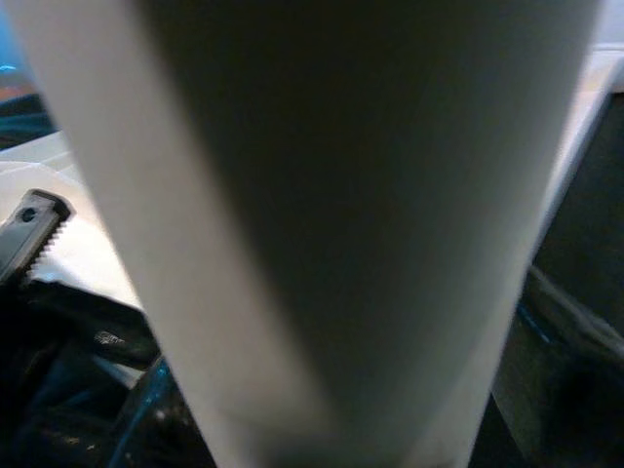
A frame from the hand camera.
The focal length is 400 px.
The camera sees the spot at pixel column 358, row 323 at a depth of 0.063 m.
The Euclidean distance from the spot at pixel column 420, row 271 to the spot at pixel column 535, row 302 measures 0.027 m.
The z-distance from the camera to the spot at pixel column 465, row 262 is 0.063 m.
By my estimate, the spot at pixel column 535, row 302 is 0.071 m from the camera.
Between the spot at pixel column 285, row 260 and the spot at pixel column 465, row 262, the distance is 0.029 m.
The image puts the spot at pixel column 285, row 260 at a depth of 0.060 m.
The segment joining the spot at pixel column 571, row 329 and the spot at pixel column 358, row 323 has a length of 0.036 m.
